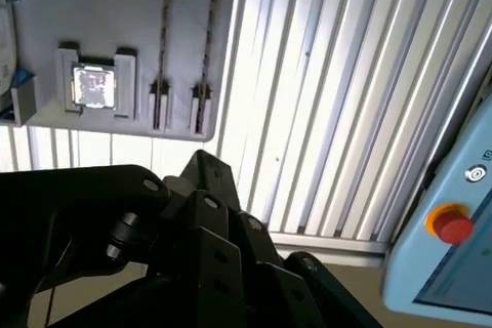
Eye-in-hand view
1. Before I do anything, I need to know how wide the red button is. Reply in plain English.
It measures about 3 cm.
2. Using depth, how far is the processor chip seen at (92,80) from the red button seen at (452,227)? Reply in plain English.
Around 33 cm, point to point.
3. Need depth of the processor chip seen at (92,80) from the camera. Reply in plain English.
33 cm or so.
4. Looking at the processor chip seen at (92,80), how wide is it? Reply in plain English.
Roughly 3 cm.
